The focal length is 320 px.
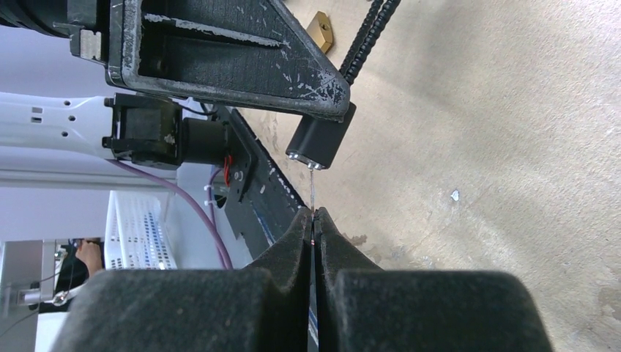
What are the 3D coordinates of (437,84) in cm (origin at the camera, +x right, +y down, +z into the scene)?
(7.3, -5.8, 19.0)

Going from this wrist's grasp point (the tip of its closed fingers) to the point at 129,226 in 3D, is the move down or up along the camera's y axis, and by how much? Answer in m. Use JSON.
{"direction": "down", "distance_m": 0.083}

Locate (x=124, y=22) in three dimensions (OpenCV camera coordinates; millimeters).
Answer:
(-63, -52, 104)

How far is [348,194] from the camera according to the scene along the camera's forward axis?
10.00 inches

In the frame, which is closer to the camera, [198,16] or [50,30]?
[198,16]

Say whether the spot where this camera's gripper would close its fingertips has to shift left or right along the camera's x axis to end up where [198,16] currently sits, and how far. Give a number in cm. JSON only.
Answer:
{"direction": "left", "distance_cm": 4.2}

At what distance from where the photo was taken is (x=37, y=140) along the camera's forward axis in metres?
0.331

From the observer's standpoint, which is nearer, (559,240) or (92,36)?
(92,36)

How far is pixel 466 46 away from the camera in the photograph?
0.176 m

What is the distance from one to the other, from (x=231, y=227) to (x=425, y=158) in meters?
0.320

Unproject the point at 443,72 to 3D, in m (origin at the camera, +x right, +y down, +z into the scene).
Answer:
(0.075, -0.064, 0.187)

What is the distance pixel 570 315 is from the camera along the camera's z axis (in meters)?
0.132

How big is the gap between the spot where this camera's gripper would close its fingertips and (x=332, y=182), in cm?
12.4

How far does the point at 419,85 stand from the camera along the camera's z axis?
0.659 ft

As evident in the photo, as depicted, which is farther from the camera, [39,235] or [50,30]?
[39,235]

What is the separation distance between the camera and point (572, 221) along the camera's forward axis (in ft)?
0.436

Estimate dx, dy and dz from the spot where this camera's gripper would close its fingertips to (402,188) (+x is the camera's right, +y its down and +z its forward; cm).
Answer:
(5.8, -1.1, 5.9)

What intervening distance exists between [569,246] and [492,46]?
0.103m

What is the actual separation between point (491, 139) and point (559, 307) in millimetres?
82

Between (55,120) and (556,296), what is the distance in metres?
0.443

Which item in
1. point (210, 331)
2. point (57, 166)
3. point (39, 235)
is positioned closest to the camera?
point (210, 331)

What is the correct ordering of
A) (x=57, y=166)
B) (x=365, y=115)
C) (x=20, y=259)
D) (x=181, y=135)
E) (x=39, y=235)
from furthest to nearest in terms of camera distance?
(x=20, y=259), (x=39, y=235), (x=57, y=166), (x=181, y=135), (x=365, y=115)

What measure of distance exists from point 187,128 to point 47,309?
41.86 inches

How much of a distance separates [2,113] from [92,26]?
0.315 meters

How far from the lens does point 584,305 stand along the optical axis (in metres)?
0.128

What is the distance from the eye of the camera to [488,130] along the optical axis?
0.537ft

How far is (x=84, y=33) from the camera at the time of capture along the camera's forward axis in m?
0.103
